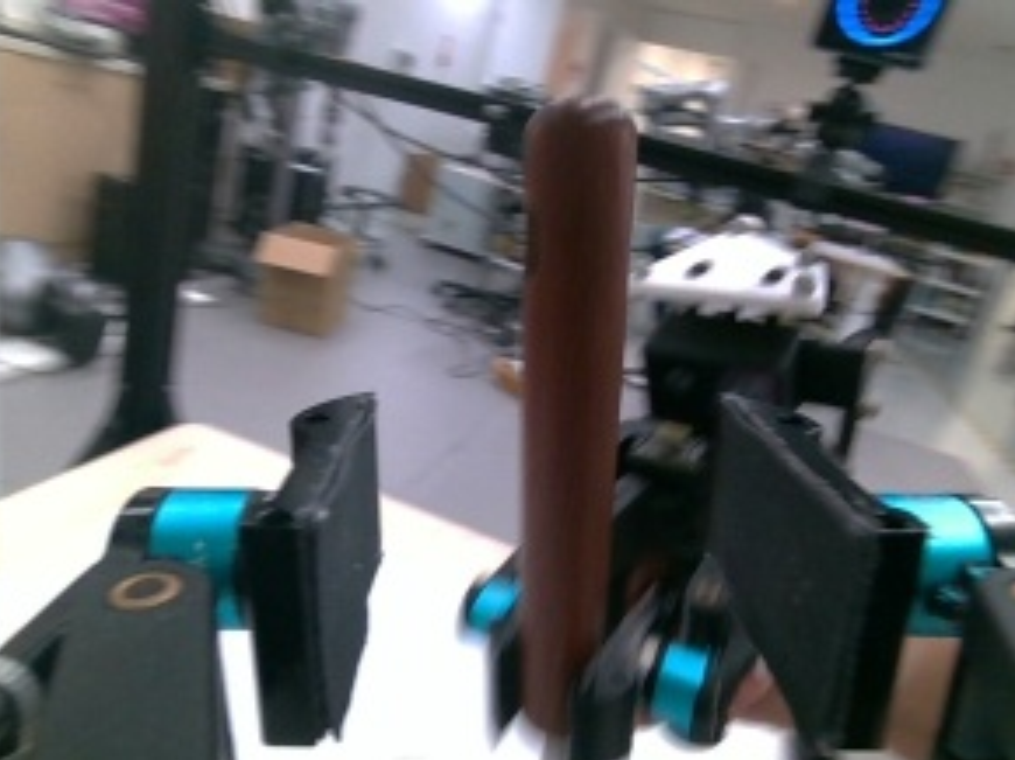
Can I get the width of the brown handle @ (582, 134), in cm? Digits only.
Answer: 1.5
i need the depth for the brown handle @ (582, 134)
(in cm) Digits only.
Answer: 9.2
